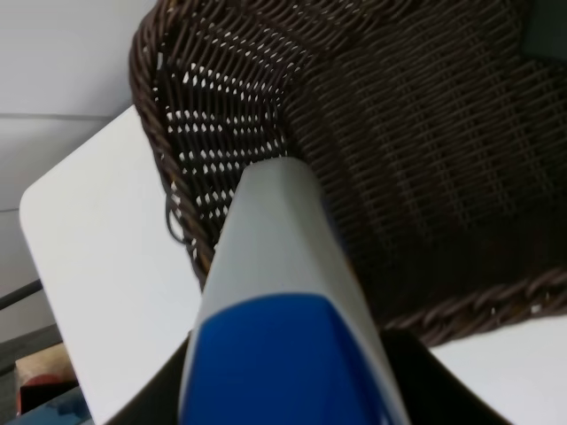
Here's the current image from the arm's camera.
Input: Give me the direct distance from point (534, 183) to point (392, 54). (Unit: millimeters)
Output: About 102 mm
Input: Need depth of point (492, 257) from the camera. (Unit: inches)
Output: About 9.4 in
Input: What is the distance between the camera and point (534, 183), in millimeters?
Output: About 272 mm
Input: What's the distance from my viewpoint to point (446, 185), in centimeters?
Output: About 29.3 cm
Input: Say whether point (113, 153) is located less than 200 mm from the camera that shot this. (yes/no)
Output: No
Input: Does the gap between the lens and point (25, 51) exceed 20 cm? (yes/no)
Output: Yes
